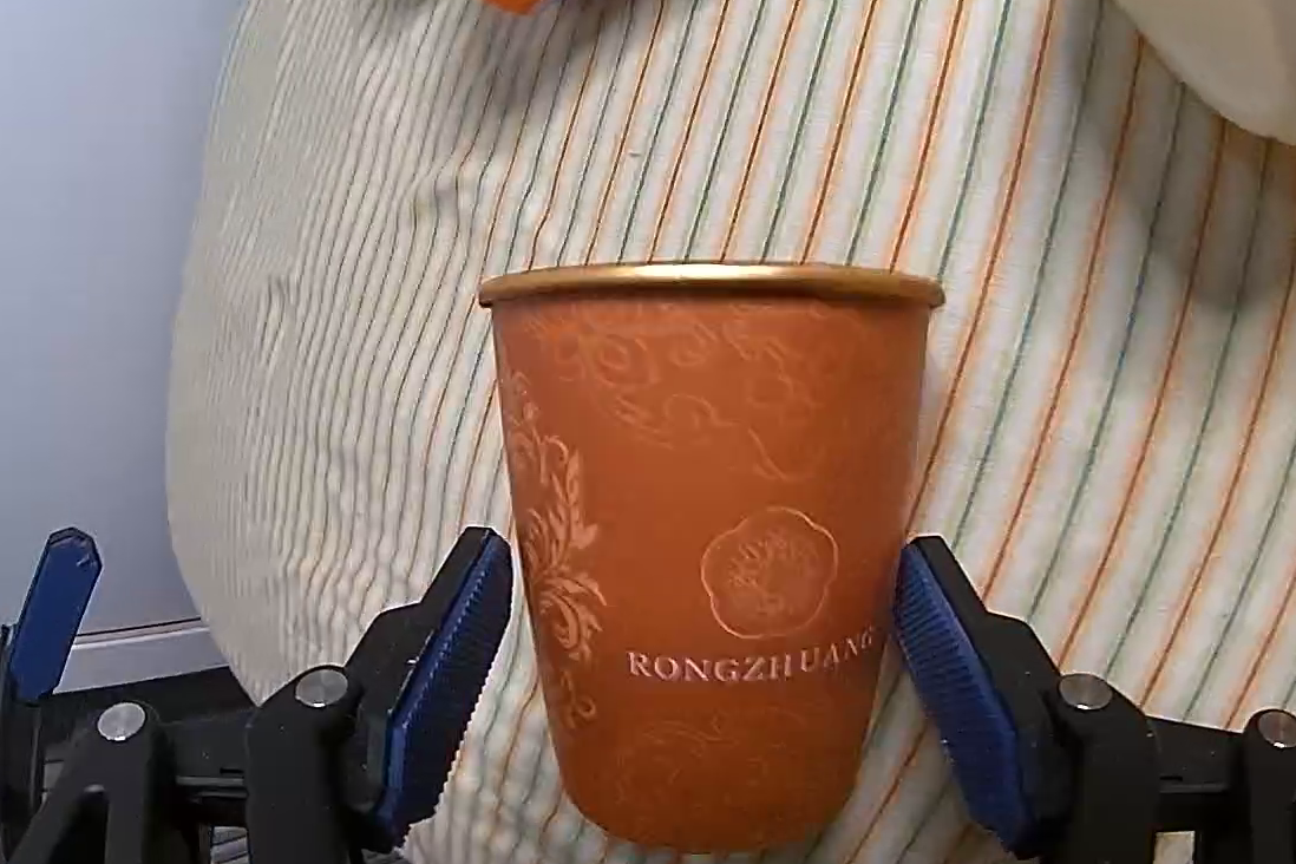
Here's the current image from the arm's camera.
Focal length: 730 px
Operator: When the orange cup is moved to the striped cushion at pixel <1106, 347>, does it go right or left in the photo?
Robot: Right.
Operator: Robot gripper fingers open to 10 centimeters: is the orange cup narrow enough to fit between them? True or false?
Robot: True.
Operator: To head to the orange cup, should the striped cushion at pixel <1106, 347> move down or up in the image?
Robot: Down.
